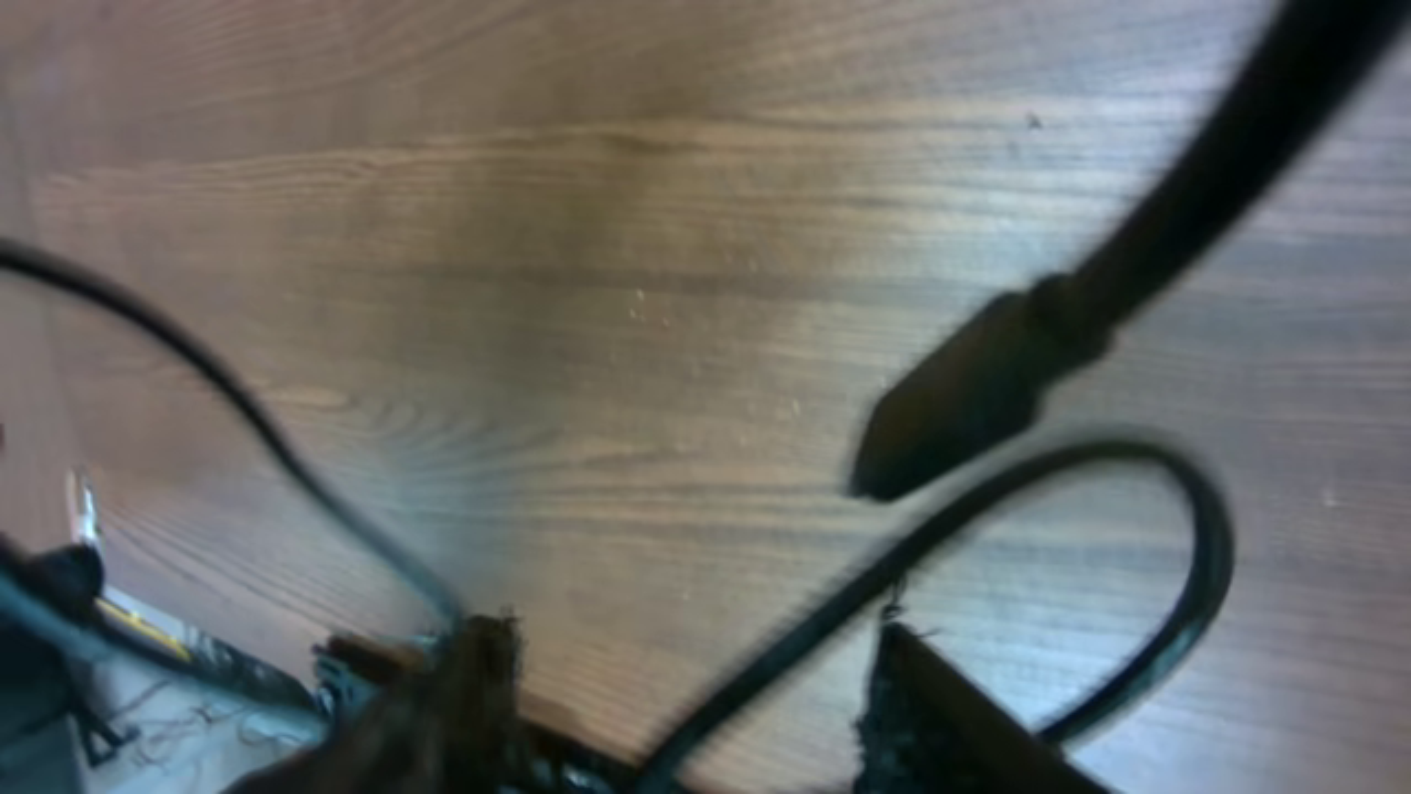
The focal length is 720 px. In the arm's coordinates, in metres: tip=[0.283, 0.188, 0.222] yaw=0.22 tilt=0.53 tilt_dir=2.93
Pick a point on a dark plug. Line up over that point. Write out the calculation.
Dark plug: pixel (962, 404)
Going straight down, the gripper lands at: (965, 373)
Gap right in the image ≈ 0.000 m
Gap up in the image ≈ -0.013 m
Image right, in the arm's axes = (cos(yaw), sin(yaw)) = (cos(0.22), sin(0.22)) = (0.976, 0.218)
Image up, in the arm's axes = (-sin(yaw), cos(yaw)) = (-0.218, 0.976)
Move = gap right × image right + gap up × image up = 0.000 × (0.976, 0.218) + (-0.013) × (-0.218, 0.976) = (0.003, -0.013) m
Target = tip + move = (0.283, 0.188) + (0.003, -0.013) = (0.286, 0.175) m
Length of the move = √(0.003² + (-0.013)²) = 0.013 m
Lined up before moving (within 0.02 m)? 0.013 < 0.02, so yes
